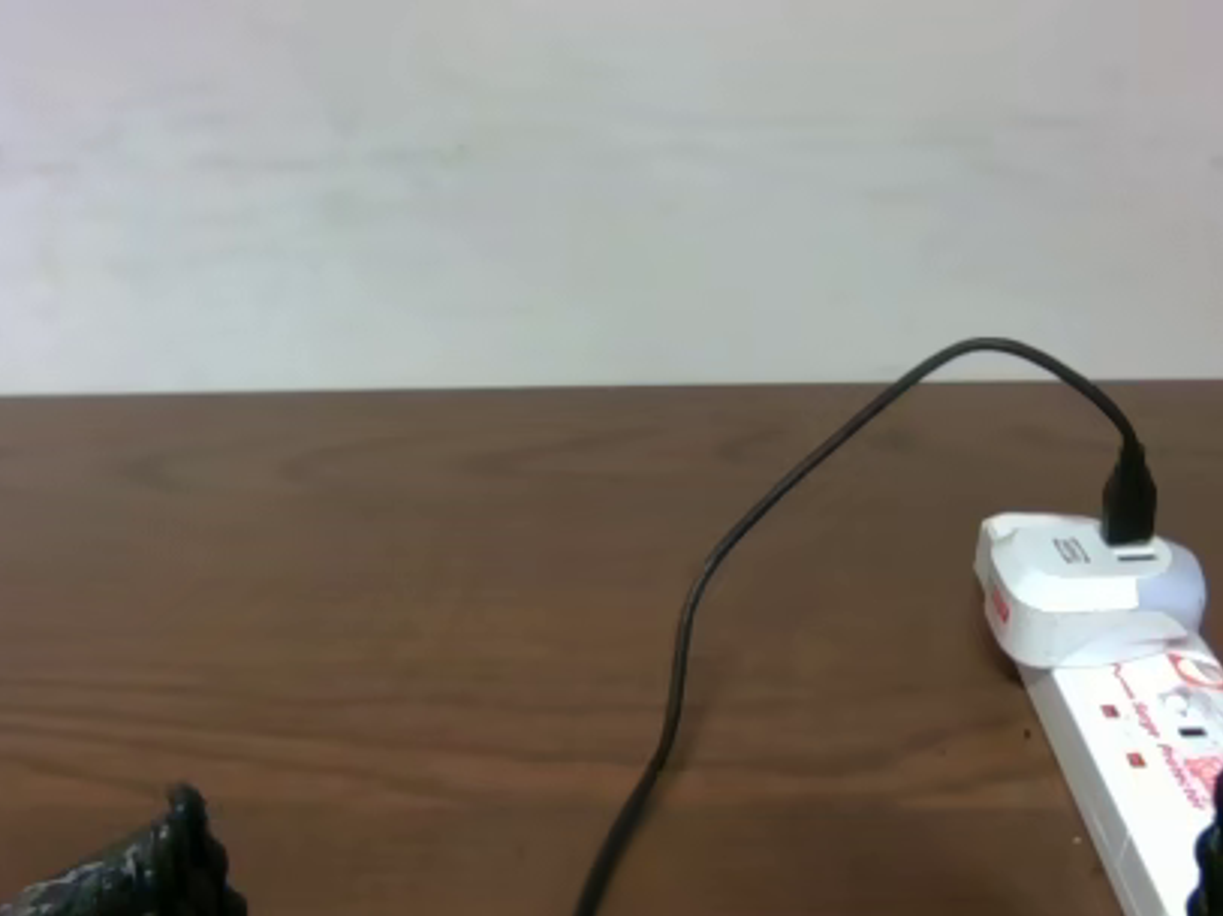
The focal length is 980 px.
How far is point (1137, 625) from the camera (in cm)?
32.7
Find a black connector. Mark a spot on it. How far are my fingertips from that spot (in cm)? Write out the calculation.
Where the fingertips would meet: pixel (693, 897), depth ~ 9.5 cm
Black connector: pixel (1131, 498), depth ~ 33.3 cm
Forward = object depth - fingertip depth = 33.3 - 9.5 = 23.8 cm
Right of the fingertips ~ 14.9 cm
Down from the fingertips ~ -4.8 cm
Distance = sqrt(forward**2 + right**2 + down**2) = sqrt(23.8**2 + 14.9**2 + (-4.8)**2) = 28.5 cm
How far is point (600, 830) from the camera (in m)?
0.312
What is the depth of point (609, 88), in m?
0.530
